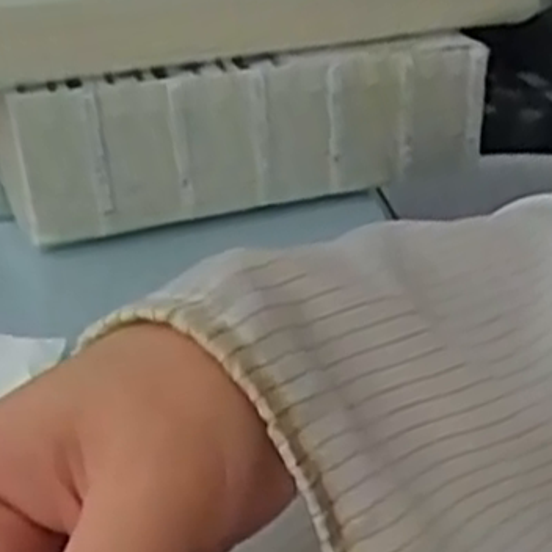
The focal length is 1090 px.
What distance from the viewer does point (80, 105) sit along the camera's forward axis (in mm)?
450

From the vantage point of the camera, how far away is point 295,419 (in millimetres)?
217

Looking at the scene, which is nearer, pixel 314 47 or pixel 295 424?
pixel 295 424

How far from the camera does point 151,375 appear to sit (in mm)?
215

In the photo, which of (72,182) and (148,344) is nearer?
(148,344)

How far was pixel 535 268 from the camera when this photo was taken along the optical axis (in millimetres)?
316

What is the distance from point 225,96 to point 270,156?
0.036m

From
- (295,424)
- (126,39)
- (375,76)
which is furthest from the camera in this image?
(375,76)

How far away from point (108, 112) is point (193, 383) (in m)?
0.261

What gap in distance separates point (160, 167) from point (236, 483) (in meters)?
0.279

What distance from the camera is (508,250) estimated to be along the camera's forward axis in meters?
0.325

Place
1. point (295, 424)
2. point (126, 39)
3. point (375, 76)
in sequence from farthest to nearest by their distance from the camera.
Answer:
point (375, 76)
point (126, 39)
point (295, 424)

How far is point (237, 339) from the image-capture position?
0.727 feet

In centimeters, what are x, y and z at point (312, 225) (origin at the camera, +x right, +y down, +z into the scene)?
(1.8, -2.4, 51.6)

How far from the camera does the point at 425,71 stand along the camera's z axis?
0.499 meters

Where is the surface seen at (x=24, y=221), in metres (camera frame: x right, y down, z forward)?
(-0.109, -0.023, 0.480)

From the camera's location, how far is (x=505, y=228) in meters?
0.345

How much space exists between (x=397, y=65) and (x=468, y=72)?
1.41 inches

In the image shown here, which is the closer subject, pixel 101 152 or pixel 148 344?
pixel 148 344

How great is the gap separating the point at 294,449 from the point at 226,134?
28.1 centimetres

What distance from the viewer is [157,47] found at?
455 millimetres

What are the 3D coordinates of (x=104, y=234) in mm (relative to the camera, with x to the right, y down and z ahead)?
(-74, -18, 477)

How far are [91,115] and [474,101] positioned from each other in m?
0.180
